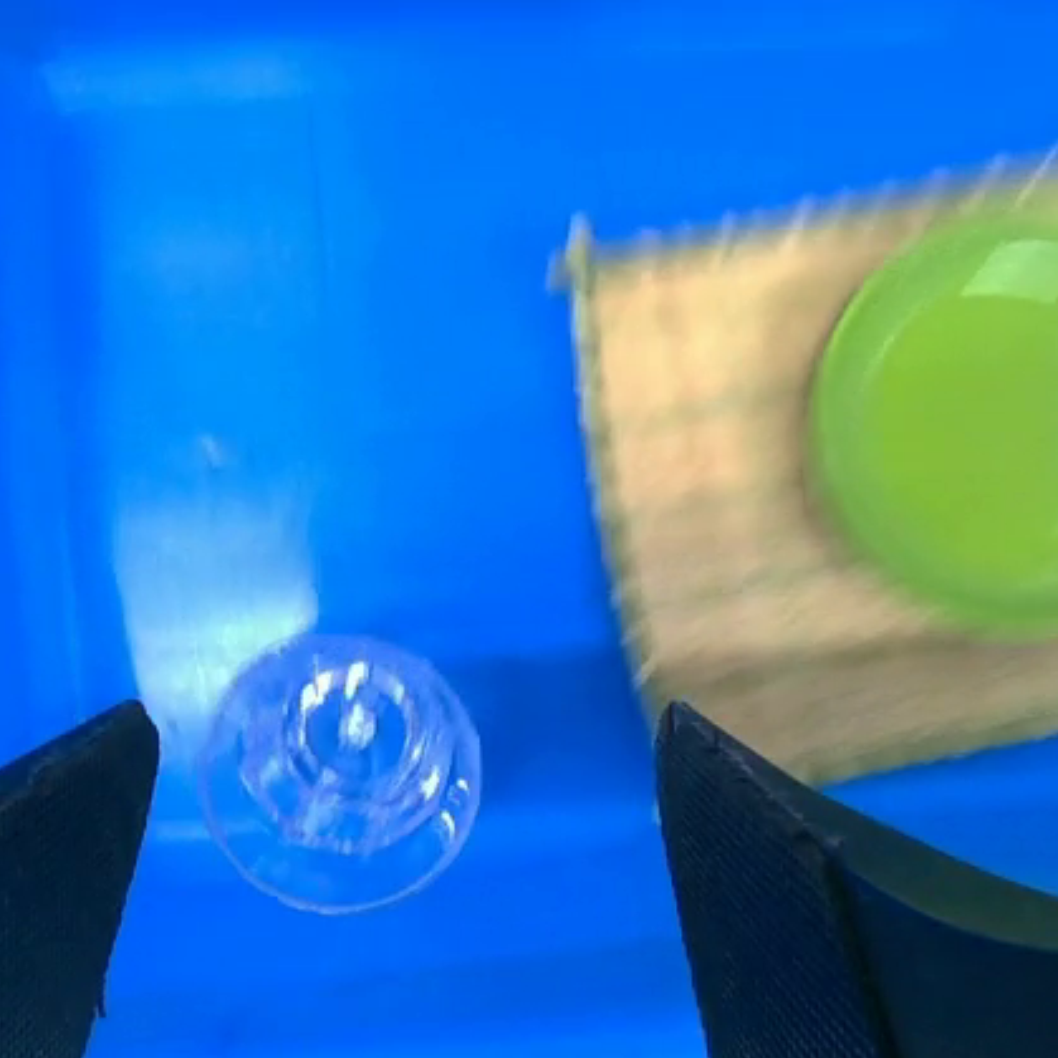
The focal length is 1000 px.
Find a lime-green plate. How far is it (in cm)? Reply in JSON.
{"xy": [1026, 410], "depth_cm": 35.8}
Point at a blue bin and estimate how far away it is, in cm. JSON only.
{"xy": [112, 334], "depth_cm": 37.1}
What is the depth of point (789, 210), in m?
0.37
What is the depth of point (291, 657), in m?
0.38
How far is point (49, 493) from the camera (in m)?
0.37
